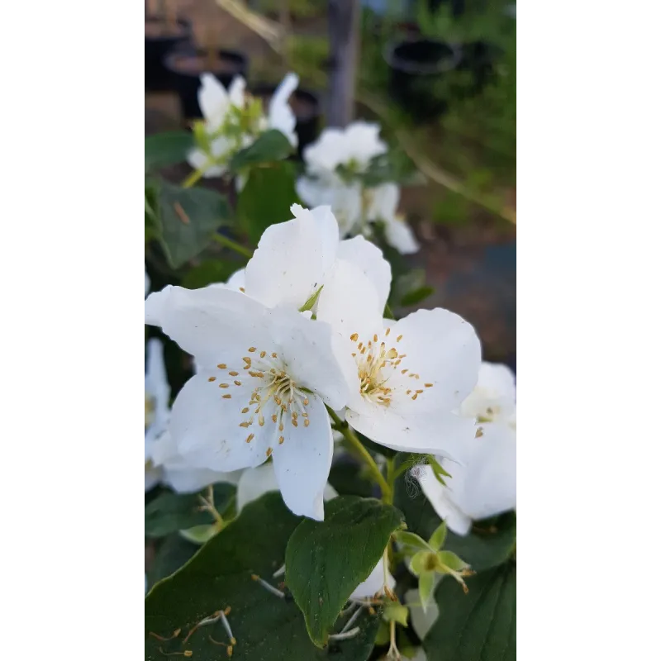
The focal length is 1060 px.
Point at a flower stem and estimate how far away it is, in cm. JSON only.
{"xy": [363, 454], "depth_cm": 21.7}
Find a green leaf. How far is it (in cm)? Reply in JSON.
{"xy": [336, 557], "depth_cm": 20.3}
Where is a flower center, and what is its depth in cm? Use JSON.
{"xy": [268, 393], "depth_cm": 20.7}
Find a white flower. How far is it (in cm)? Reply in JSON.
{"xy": [254, 387], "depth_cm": 21.0}
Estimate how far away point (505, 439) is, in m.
0.244
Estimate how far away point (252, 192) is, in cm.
31.0
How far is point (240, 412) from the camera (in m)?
0.212
